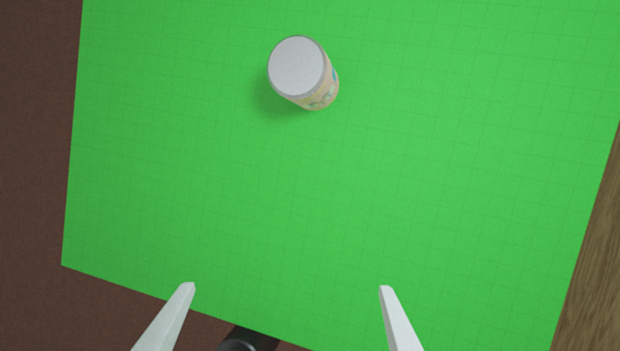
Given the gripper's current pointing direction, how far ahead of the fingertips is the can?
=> 11.0in forward.
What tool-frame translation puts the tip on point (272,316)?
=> Estimate: 2.3in left, 14.1in down and 9.5in forward.
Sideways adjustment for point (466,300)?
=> Probably 9.0in right.
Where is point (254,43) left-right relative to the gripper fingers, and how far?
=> Approximately 3.4in left.
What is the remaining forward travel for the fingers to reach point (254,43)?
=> Looks like 17.0in.
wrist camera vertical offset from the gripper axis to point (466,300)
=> 10.7in down relative to the gripper axis.
